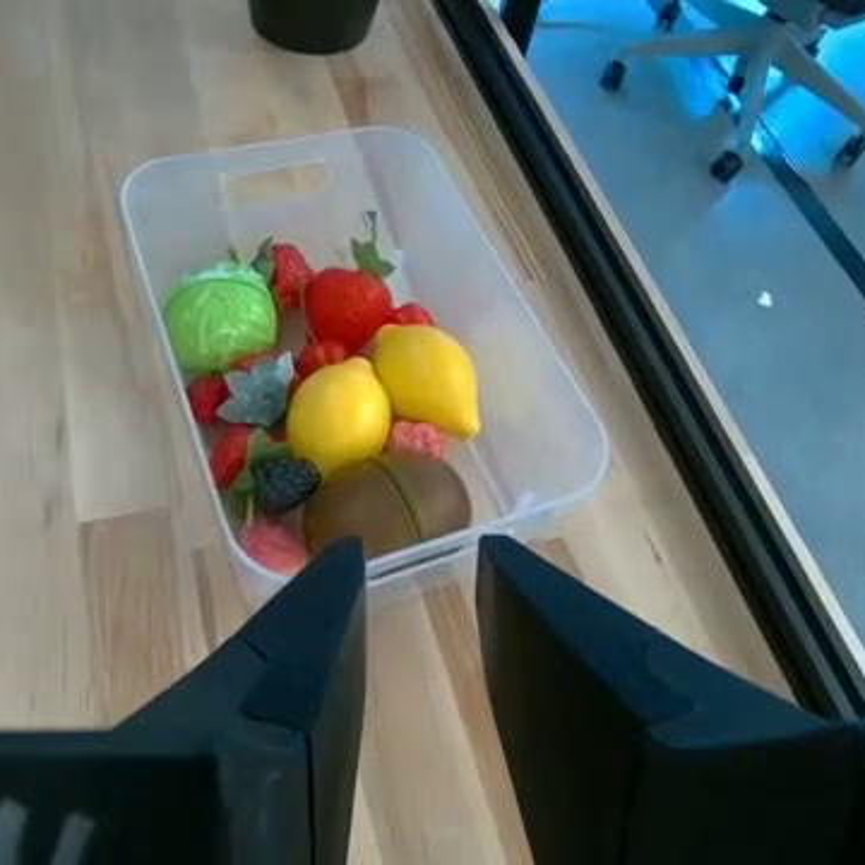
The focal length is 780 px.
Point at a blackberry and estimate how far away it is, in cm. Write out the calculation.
Pixel: (287, 476)
Endpoints: (252, 489), (317, 482)
Size in pixels = sqrt((317 - 252)^2 + (489 - 482)^2) = 65 px
True size: about 2.6 cm
Distance = focal length * true size / size in pixels = 780 * 2.6 / 65 = 31.2 cm
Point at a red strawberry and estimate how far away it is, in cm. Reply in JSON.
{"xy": [207, 388], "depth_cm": 33.9}
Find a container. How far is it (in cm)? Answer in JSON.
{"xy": [291, 191], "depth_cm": 40.0}
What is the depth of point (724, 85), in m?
2.03
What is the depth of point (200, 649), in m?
0.30
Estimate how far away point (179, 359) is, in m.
0.34
